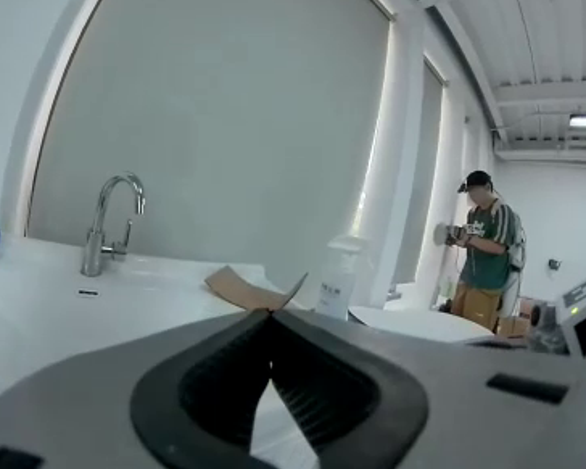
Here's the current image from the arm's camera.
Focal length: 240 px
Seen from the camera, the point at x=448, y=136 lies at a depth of 2107 mm.
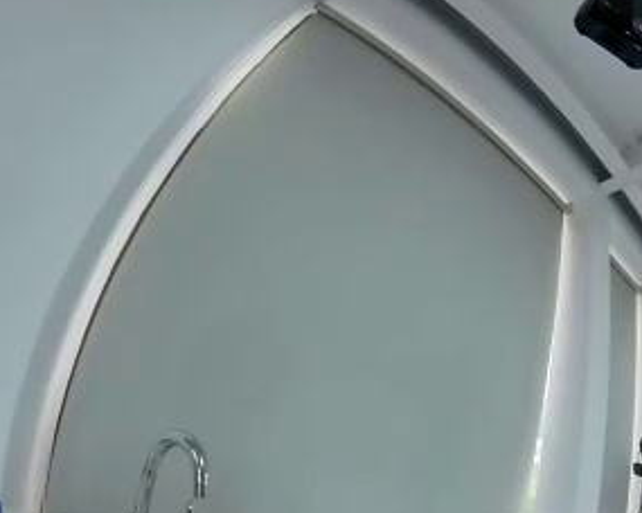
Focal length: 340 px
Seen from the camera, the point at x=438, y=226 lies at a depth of 1241 mm.
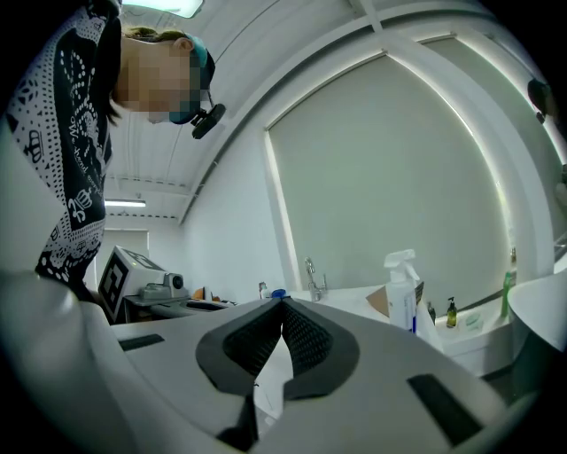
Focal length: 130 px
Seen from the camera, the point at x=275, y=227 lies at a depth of 1030 mm.
